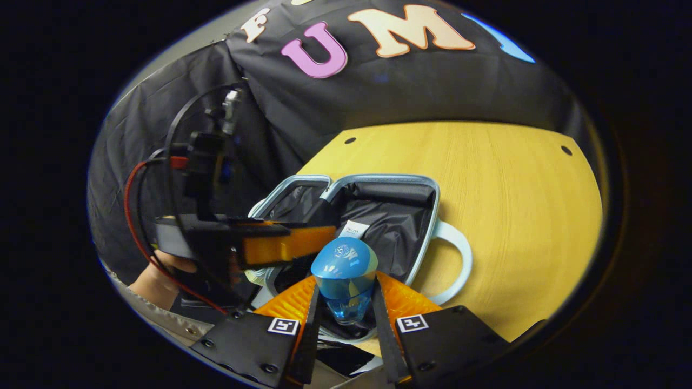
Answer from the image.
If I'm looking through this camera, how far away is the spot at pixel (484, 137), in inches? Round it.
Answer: 15 inches
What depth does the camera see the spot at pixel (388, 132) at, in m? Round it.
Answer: 0.61 meters
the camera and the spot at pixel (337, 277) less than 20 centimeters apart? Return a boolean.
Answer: True
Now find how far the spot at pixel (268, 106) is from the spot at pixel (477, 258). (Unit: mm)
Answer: 1131 millimeters
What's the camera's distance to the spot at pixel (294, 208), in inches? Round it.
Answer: 16 inches
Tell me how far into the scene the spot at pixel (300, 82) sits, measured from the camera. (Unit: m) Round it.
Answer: 0.62 meters
